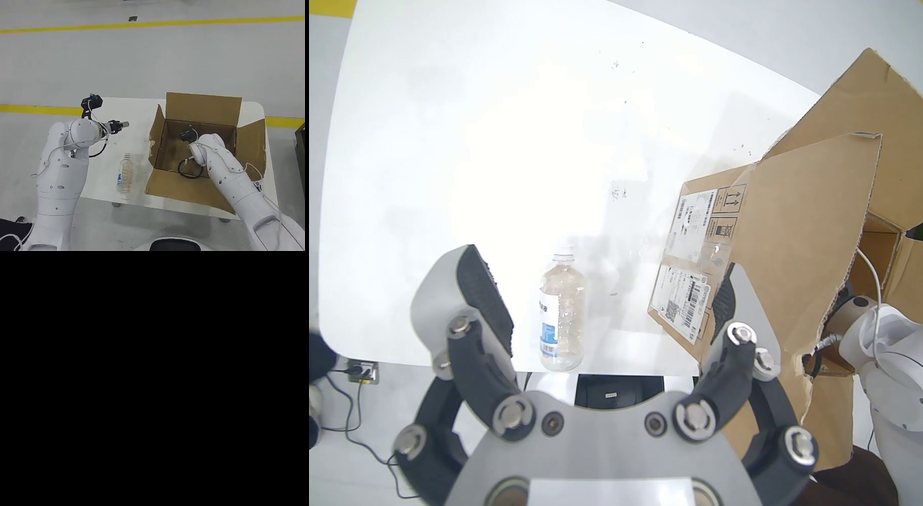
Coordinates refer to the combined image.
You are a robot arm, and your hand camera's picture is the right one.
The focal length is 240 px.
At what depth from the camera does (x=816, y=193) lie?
17.5cm

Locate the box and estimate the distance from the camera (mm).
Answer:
[799,228], 185 mm

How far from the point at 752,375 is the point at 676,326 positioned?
26.6 cm

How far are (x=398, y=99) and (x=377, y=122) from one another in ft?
0.135

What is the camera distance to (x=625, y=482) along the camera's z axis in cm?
4.5

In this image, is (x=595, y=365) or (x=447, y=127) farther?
(x=595, y=365)

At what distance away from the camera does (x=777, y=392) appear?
8.0 centimetres

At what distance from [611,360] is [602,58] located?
49.3 cm

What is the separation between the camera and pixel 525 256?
0.364 m

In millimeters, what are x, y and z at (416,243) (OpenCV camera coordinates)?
(-281, -13, 321)

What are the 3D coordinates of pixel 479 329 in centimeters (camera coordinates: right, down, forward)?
(-4.8, 2.7, 8.1)

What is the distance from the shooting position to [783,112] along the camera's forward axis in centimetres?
45.1

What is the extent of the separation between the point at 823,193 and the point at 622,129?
0.960ft

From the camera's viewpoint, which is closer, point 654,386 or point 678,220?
point 678,220

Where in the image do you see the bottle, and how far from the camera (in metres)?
(562, 314), 0.334 metres

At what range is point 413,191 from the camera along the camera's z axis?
311mm

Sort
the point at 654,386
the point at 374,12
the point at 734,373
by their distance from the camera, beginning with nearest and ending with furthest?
the point at 734,373, the point at 374,12, the point at 654,386

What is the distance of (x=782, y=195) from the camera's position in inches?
8.20

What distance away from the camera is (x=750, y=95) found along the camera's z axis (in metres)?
0.429
